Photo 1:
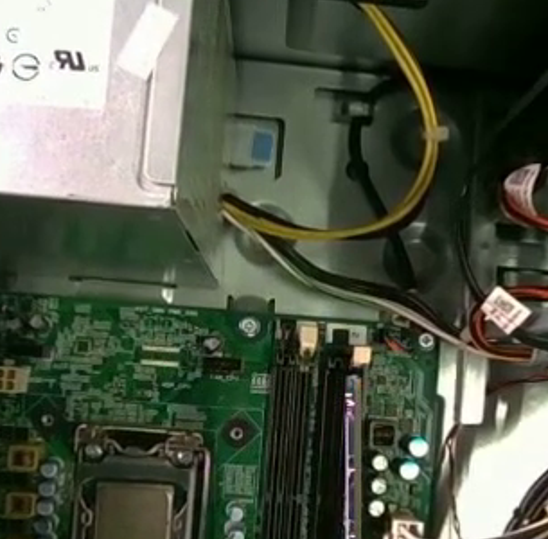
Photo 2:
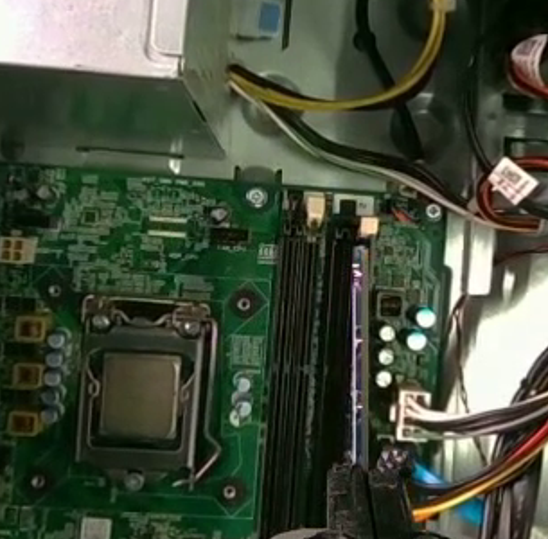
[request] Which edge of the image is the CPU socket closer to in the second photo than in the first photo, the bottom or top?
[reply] Top
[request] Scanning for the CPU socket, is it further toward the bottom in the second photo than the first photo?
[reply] No
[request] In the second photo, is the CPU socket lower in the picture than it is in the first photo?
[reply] No
